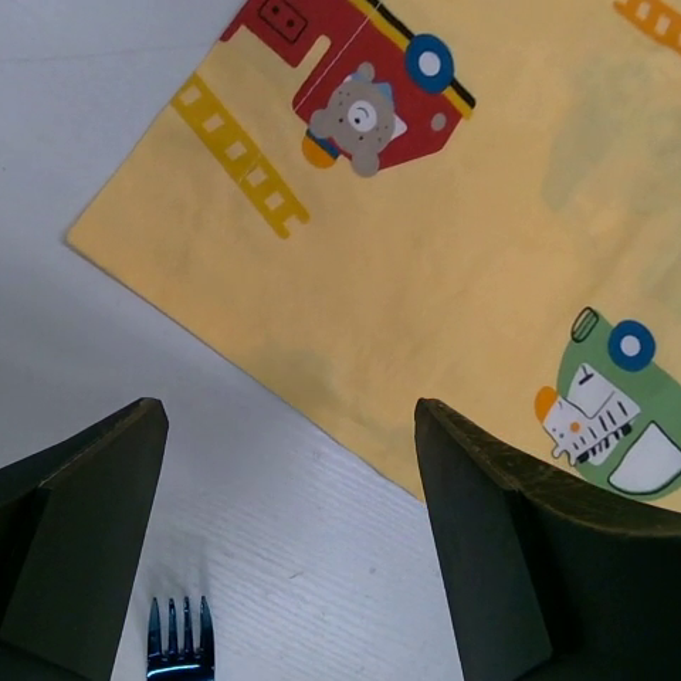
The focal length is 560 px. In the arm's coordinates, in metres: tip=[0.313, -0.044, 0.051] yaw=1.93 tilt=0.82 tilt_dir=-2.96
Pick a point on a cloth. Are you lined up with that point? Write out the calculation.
Cloth: at (481, 206)
Going straight down, the gripper lands at: (269, 386)
Gap right in the image ~ 0.076 m
Gap up in the image ~ 0.062 m
Image right, in the arm's axes = (cos(yaw), sin(yaw)) = (cos(1.93), sin(1.93)) = (-0.352, 0.936)
Image up, in the arm's axes = (-sin(yaw), cos(yaw)) = (-0.936, -0.352)
Move = gap right * image right + gap up * image up = 0.076 * (-0.352, 0.936) + 0.062 * (-0.936, -0.352) = (-0.085, 0.049) m
Goal = tip + move = (0.313, -0.044) + (-0.085, 0.049) = (0.228, 0.005) m
Length of the move = sqrt((-0.085)**2 + 0.049**2) = 0.098 m
Lined up (within 0.02 m)? 0.098 >= 0.02, so no
